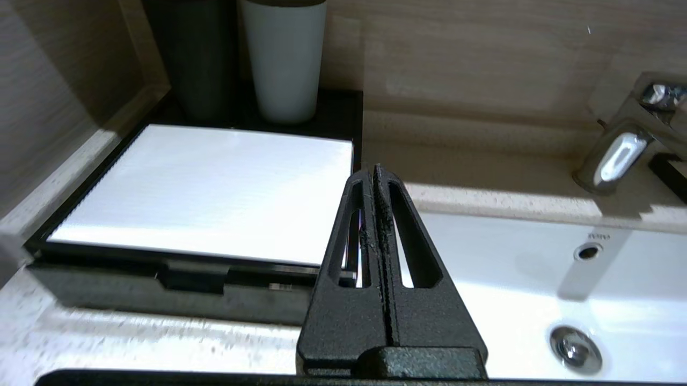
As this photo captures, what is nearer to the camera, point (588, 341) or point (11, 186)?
point (11, 186)

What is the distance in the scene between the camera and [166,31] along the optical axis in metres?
0.281

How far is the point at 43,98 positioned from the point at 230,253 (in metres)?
0.222

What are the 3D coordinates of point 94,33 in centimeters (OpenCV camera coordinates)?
(-24.4, -16.0, 33.7)

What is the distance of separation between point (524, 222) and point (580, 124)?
0.156m

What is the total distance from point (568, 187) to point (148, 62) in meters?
0.519

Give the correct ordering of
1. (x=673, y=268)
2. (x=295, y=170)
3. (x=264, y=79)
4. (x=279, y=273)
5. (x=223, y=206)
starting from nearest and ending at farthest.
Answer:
(x=279, y=273) < (x=223, y=206) < (x=295, y=170) < (x=264, y=79) < (x=673, y=268)

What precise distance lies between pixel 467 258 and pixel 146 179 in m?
0.347

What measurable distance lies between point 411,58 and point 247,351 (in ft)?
1.103

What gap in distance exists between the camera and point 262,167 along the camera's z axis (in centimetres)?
29.1

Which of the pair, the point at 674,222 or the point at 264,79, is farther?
the point at 674,222

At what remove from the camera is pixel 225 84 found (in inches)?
12.64

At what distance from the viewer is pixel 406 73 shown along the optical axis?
1.317 feet

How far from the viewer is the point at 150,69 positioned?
41.7 centimetres

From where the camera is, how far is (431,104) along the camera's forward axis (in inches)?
16.63

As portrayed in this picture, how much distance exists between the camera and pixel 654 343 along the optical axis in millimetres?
418

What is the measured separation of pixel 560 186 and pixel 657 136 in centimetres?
10.3

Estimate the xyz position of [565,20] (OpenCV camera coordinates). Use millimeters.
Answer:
(229, -183, 355)

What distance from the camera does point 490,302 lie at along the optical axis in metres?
0.442

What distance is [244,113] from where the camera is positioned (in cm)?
34.9

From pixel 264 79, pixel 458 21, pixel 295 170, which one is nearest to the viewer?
pixel 295 170

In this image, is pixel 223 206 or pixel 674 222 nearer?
pixel 223 206

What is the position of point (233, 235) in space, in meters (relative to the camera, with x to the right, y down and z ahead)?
(-0.075, 0.026, 0.234)
